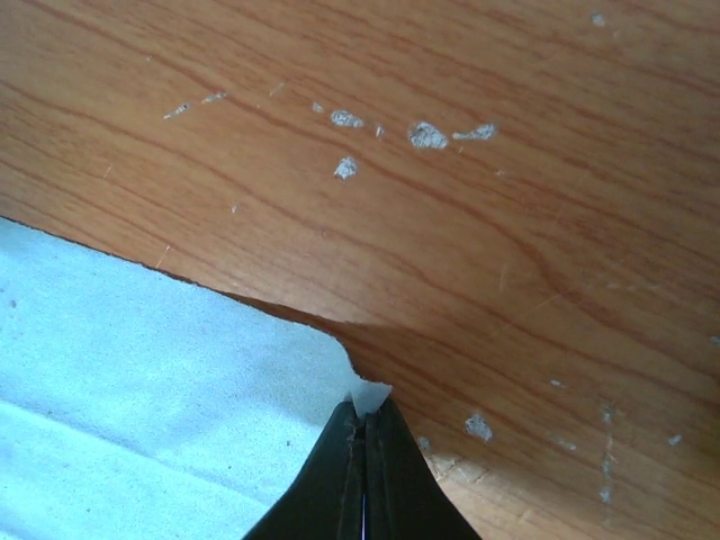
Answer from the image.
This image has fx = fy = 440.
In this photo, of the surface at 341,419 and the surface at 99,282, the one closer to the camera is the surface at 341,419.
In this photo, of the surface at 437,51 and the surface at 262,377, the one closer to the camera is the surface at 437,51.
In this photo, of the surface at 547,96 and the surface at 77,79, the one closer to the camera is the surface at 547,96.
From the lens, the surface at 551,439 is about 3 inches away.
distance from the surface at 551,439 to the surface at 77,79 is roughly 5 inches
